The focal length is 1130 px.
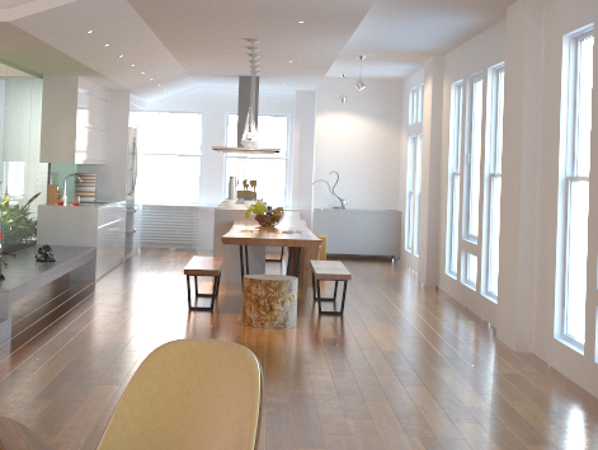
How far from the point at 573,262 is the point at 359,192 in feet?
31.0

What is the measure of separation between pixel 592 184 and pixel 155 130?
11.4 m

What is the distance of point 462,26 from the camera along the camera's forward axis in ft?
34.2

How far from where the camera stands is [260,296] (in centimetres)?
937

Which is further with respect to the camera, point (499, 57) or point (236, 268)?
point (236, 268)

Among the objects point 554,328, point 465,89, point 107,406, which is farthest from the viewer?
point 465,89

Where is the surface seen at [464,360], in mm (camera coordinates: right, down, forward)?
(1180, 961, 8172)

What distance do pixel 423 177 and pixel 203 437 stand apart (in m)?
10.3

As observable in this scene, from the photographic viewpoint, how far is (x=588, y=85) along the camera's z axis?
7666 millimetres

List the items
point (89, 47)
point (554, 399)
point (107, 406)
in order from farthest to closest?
point (89, 47)
point (554, 399)
point (107, 406)

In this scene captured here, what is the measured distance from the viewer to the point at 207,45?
36.7ft

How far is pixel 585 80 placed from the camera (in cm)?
773

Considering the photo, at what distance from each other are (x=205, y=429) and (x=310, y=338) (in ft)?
17.0

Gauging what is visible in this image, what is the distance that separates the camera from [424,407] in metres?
6.51

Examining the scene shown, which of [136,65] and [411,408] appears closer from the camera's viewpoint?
[411,408]

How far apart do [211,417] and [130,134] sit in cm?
1166

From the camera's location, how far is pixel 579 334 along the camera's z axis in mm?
7649

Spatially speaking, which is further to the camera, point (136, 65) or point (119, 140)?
point (119, 140)

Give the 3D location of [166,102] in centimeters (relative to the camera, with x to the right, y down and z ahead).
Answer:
(-207, -192, 1755)

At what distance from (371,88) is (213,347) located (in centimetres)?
1353

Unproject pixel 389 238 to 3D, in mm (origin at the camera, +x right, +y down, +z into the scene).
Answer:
(1337, 191, 16805)

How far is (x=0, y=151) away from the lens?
10.7 meters

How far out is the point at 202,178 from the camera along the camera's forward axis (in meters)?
17.6
